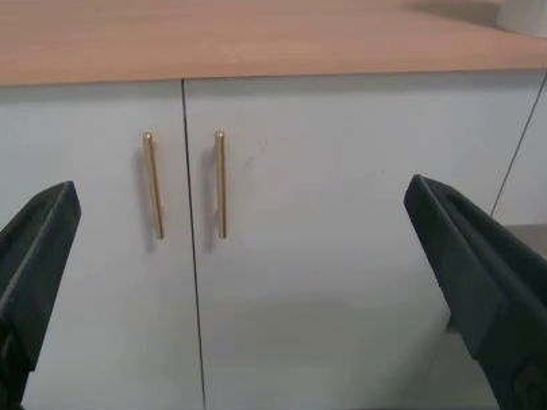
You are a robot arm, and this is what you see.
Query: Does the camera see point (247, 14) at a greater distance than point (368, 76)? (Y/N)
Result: Y
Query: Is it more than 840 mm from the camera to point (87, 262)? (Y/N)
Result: N
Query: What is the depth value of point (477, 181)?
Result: roughly 587 mm
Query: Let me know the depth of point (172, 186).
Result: roughly 526 mm
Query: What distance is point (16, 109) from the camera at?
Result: roughly 440 mm
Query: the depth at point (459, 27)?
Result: roughly 589 mm
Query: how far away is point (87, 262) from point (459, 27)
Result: roughly 578 mm
